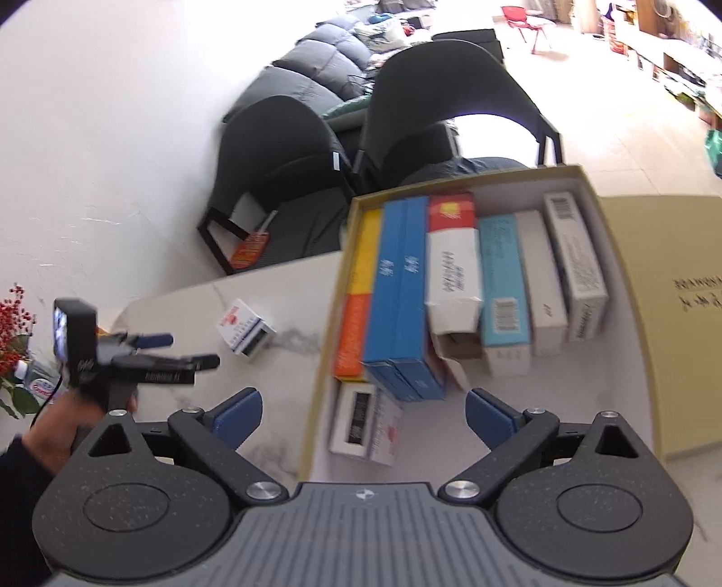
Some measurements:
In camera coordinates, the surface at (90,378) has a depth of 20.2 centimetres.
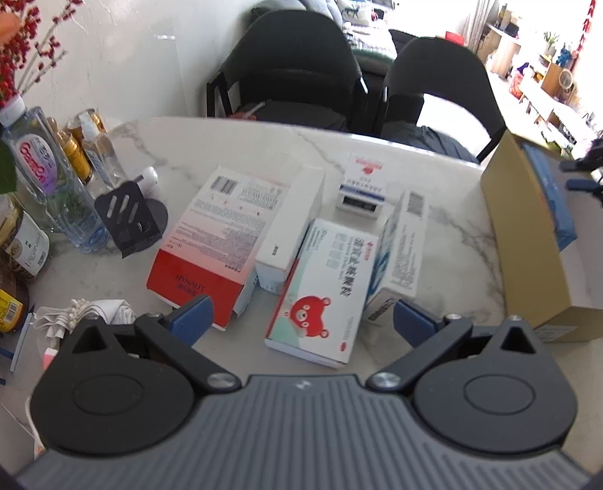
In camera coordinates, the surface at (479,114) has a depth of 86.7 centimetres.
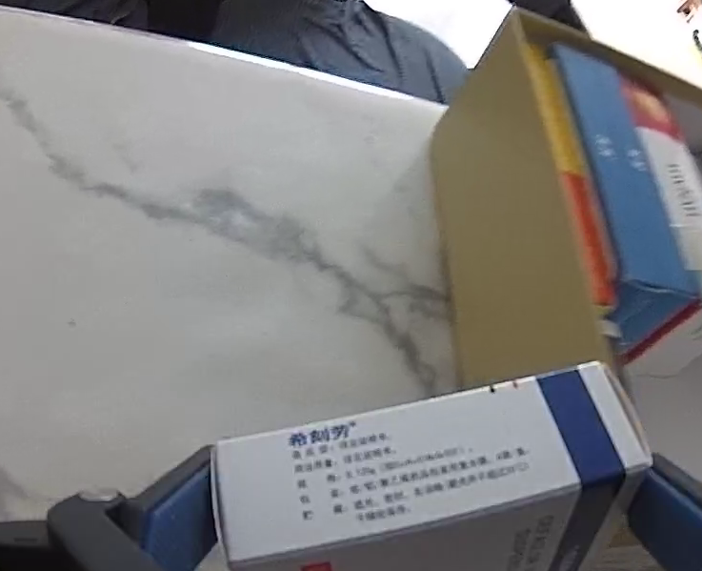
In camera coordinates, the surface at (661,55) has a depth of 256.2 centimetres.
